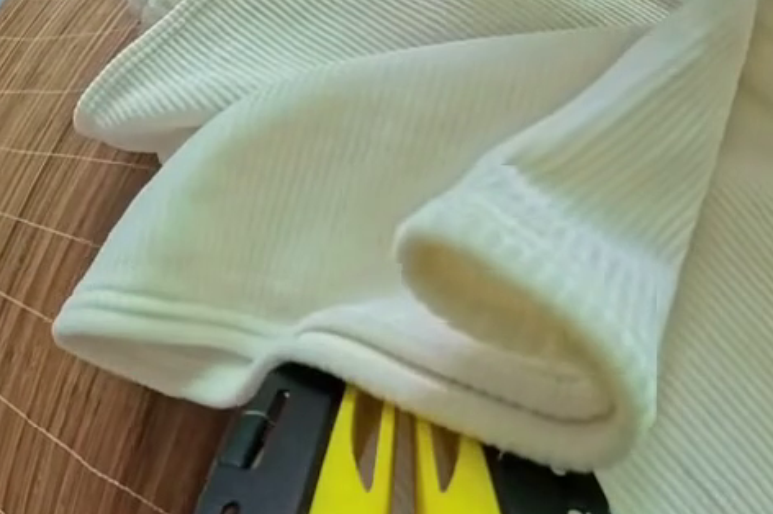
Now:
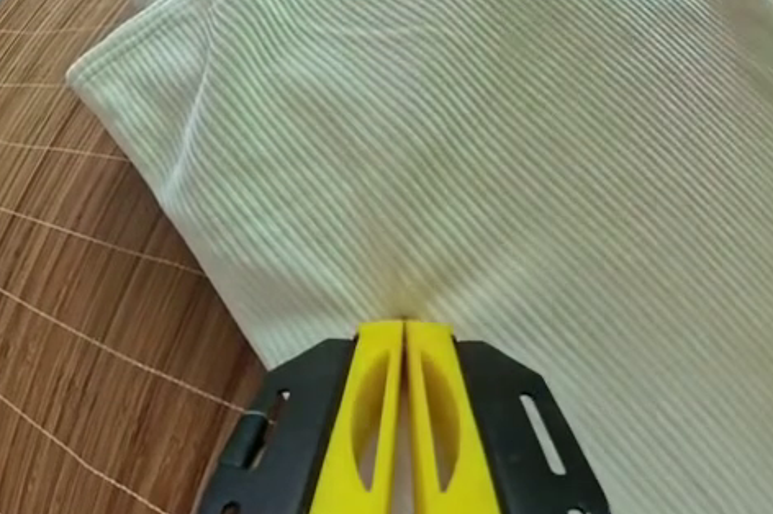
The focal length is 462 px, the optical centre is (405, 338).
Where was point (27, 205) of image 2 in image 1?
[29, 211]
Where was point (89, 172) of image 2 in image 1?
[91, 177]
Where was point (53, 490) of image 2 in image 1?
[58, 492]
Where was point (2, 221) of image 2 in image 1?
[5, 228]
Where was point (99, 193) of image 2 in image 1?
[100, 199]
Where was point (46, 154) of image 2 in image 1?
[48, 160]
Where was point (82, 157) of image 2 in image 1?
[84, 163]
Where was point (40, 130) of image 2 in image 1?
[41, 136]
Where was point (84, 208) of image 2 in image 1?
[86, 214]
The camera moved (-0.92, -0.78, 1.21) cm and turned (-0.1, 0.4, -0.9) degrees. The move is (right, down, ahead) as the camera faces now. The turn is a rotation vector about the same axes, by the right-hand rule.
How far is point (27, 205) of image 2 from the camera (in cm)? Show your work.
Same point in image 1: (29, 211)
Lens distortion: too large to triangulate
Depth by eye: about 37.8 cm
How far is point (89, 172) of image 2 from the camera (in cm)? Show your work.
Same point in image 1: (91, 177)
Lens distortion: too large to triangulate
Depth by eye: about 37.1 cm
